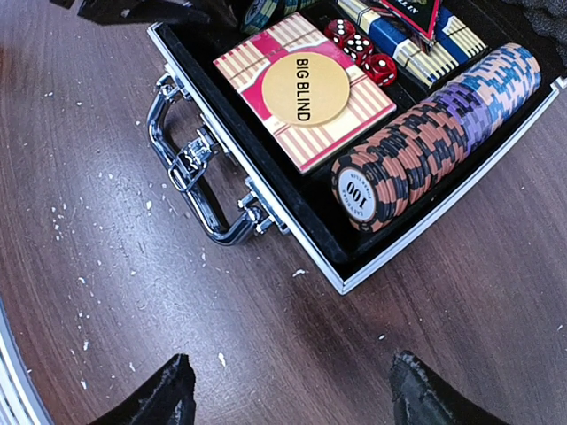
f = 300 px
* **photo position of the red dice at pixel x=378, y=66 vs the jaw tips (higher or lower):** Higher.
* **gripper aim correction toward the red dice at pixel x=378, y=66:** Right 54 mm; up 102 mm.
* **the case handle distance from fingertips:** 119 mm.
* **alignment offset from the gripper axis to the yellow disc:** Right 8 mm; up 86 mm.
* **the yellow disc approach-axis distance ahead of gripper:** 101 mm.
